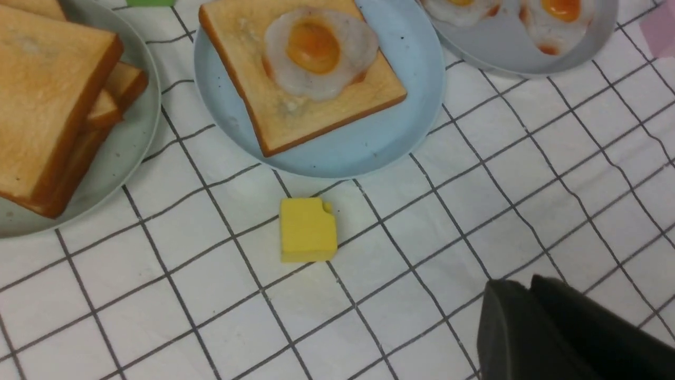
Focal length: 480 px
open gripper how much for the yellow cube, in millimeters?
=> approx. 35 mm
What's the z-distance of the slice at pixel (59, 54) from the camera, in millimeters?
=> approx. 294 mm
